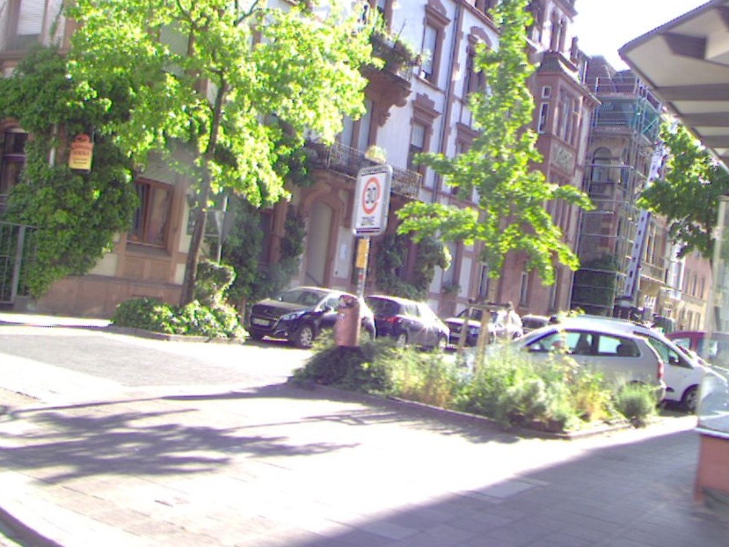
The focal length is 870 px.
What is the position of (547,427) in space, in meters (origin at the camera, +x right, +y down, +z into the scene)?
(2.26, 1.84, 10.61)

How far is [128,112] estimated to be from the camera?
19.7 metres

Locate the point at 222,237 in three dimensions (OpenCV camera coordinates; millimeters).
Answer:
(-3243, -797, 20168)

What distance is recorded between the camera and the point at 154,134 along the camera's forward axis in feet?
57.2

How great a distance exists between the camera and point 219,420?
8.86 metres

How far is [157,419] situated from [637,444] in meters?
6.21

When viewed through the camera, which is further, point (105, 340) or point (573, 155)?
point (573, 155)

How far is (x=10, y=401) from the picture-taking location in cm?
899

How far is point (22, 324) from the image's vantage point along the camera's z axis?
54.1ft

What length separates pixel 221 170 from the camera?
2319 centimetres

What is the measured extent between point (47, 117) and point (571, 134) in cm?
2866

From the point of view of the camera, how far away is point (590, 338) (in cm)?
1539

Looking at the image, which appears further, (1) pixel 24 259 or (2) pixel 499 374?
(1) pixel 24 259

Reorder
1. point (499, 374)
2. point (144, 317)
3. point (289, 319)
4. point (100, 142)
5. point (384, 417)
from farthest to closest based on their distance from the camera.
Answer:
point (289, 319), point (100, 142), point (144, 317), point (499, 374), point (384, 417)

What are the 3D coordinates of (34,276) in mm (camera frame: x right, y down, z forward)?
(-6925, 68, 18550)

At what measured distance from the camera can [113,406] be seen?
9179 millimetres

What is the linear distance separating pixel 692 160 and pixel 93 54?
19286mm

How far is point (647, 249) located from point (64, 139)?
145 feet

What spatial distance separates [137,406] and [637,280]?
48.6m

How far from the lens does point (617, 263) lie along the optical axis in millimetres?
53230

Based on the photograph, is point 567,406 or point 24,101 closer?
point 567,406

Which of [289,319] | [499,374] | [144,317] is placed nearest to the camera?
[499,374]

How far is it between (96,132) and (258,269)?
24.4 feet
